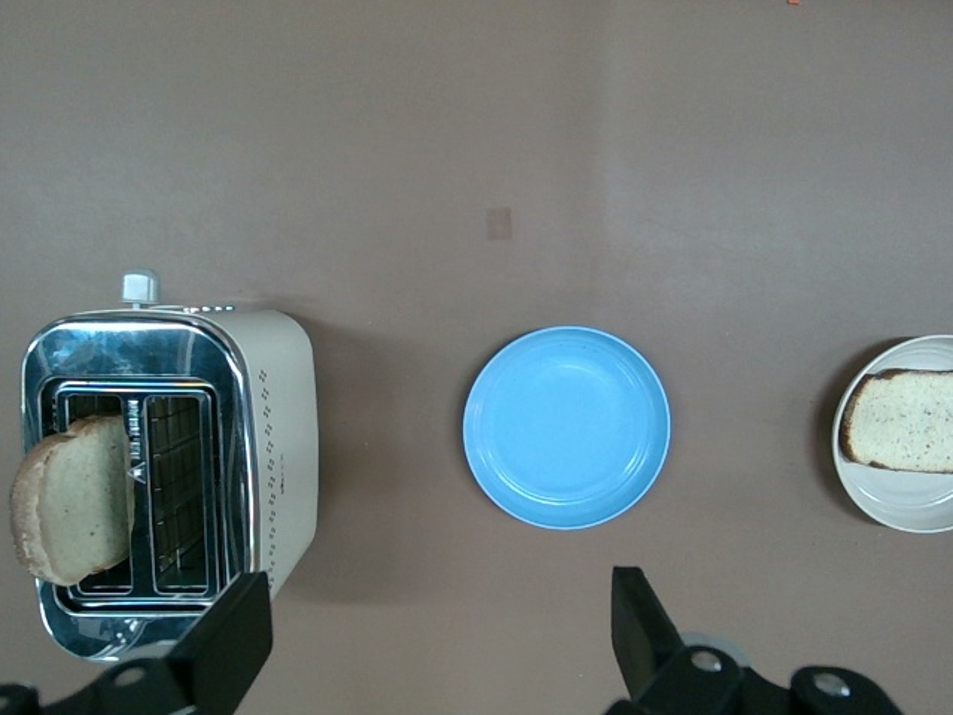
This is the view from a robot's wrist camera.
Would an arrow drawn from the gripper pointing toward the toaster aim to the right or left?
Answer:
Left
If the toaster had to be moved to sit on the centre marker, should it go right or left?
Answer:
Right
